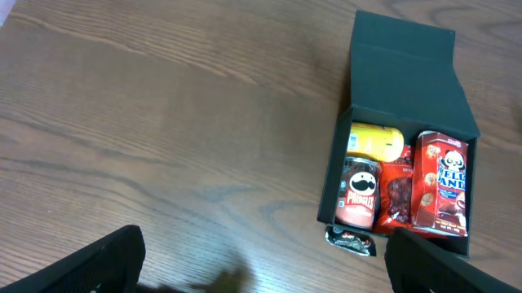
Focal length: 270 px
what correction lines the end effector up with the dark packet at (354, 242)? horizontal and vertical 14.9cm right and 25.5cm down should do it.
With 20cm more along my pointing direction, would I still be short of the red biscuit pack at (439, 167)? yes
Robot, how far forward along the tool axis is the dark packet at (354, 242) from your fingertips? Close to 24.3cm.
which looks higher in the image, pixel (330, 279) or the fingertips In the image, the fingertips appear higher than pixel (330, 279).
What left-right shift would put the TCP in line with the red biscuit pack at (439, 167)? 25.5cm right to line up with the red biscuit pack at (439, 167).
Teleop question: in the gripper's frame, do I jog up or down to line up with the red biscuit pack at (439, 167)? For pointing at the red biscuit pack at (439, 167), the required vertical shift in the end effector's frame is down.
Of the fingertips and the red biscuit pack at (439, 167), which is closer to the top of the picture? The red biscuit pack at (439, 167) is closer to the top edge than the fingertips.
